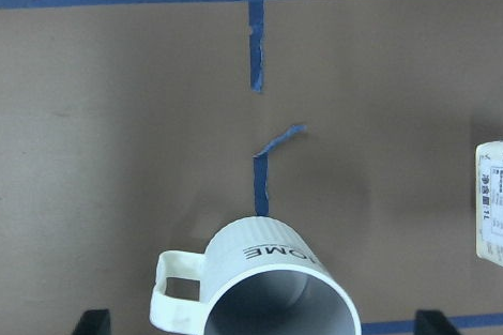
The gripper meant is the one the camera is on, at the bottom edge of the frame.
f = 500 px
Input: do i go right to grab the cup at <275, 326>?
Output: Yes
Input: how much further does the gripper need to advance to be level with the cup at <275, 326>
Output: I'd say 16.1 cm.
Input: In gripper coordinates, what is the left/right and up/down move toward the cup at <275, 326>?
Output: Shift 2.3 cm to the right and 8.3 cm down.
